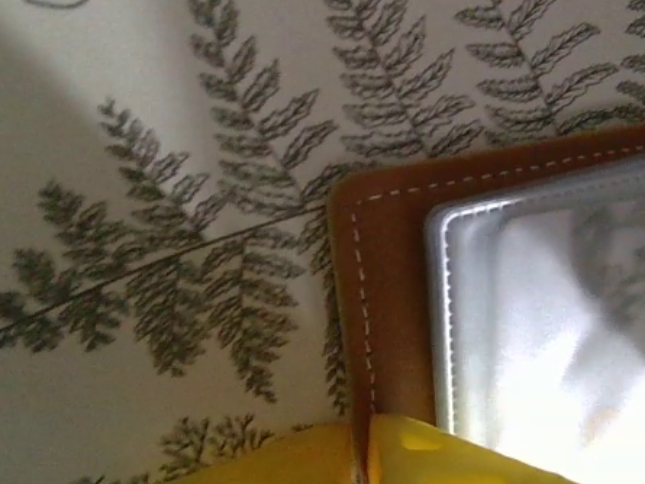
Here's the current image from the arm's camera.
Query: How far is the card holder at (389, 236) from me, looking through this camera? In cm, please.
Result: The card holder at (389, 236) sits about 8.4 cm away.
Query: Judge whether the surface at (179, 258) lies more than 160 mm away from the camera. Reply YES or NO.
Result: NO
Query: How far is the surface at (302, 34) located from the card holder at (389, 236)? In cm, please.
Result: My estimate is 3.1 cm.
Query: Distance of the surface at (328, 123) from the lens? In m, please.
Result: Somewhere near 0.079 m.
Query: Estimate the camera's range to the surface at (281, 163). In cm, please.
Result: Looks like 7.8 cm.
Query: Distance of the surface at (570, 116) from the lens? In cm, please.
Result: Its depth is about 9.3 cm.
